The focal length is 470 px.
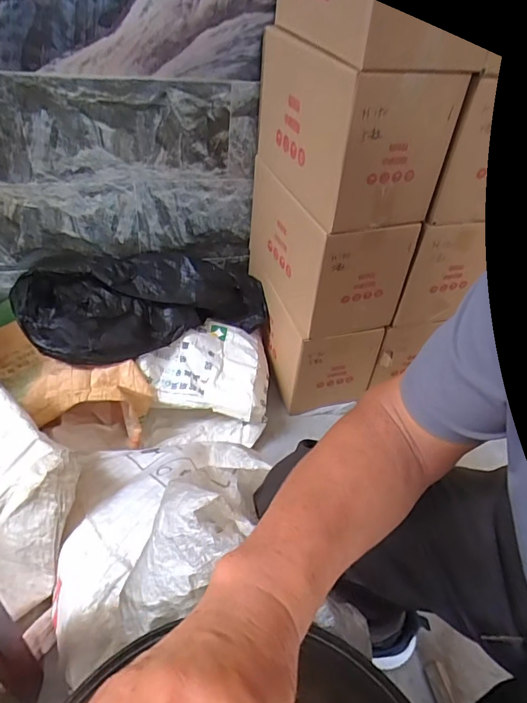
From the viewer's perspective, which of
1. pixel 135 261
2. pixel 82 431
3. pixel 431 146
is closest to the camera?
pixel 431 146

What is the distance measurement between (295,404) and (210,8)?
0.89 m

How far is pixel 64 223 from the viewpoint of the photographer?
1.03m

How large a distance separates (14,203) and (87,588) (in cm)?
76.7

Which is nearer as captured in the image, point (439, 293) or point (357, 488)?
point (357, 488)

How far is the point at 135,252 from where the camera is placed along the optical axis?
115.3 cm

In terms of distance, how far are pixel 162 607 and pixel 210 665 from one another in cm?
25.3

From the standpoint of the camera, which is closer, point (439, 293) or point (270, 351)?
point (439, 293)

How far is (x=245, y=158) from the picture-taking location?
1.12 meters

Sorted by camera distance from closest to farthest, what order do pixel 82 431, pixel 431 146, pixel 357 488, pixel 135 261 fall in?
1. pixel 357 488
2. pixel 431 146
3. pixel 82 431
4. pixel 135 261

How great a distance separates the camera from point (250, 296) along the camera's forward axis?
1144 mm

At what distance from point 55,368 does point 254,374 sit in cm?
43.1

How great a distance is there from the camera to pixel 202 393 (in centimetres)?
99.4

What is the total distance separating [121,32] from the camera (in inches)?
36.47

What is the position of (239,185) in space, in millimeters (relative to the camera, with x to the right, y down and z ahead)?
(-59, -411, 1151)

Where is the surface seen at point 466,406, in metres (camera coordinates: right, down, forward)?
(0.142, 0.038, 0.326)

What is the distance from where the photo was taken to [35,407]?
0.90 m

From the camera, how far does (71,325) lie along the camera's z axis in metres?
0.93

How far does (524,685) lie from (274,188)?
0.90 m

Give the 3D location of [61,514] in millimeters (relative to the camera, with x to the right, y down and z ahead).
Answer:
(-291, 235, 672)

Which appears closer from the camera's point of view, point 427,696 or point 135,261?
point 427,696

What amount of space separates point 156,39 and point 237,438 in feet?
2.80

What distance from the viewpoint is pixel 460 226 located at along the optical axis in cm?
87.7
